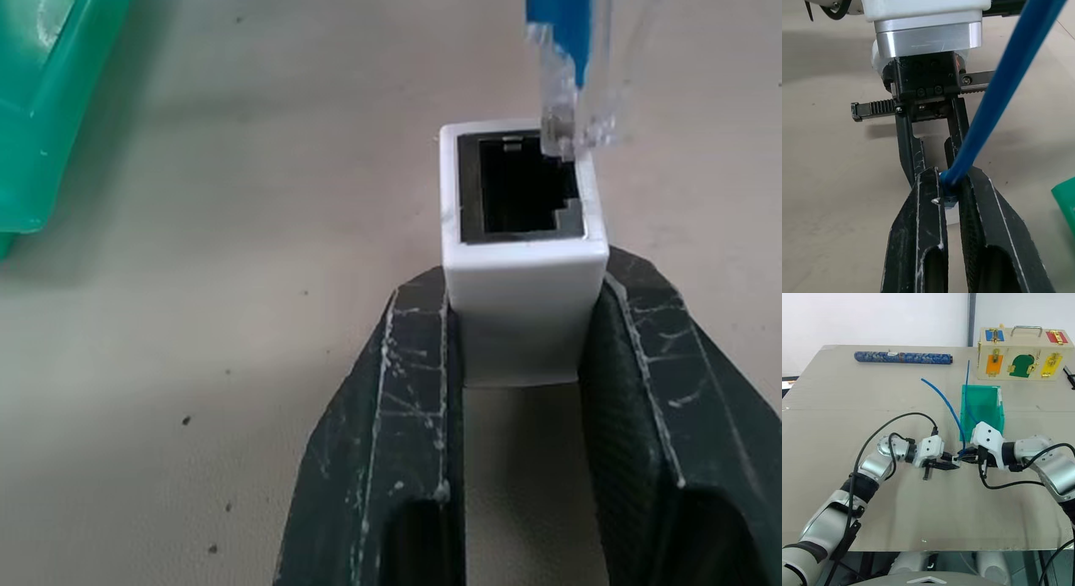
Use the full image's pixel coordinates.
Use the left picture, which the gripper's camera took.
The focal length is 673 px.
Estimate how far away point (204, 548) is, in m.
0.092
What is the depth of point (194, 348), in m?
0.109
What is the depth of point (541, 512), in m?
0.087
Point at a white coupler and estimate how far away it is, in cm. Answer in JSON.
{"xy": [517, 252], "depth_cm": 7.5}
